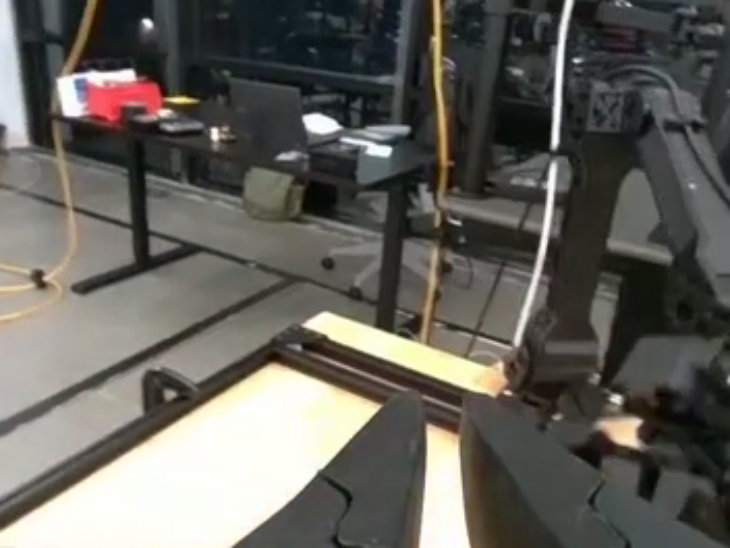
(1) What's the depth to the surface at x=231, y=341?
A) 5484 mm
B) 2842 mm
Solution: B
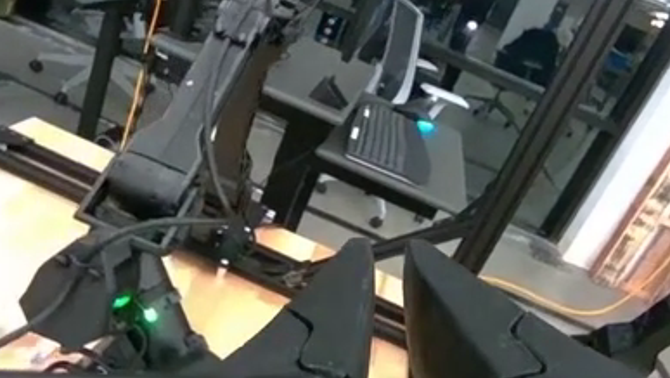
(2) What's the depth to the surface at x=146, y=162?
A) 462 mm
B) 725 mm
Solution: A
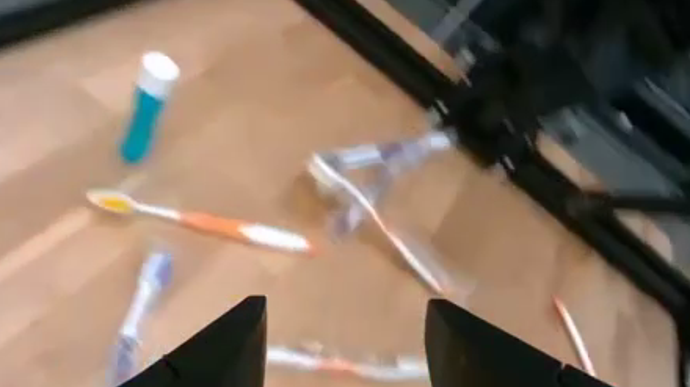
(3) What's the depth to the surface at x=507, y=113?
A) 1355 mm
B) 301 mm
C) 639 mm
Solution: C
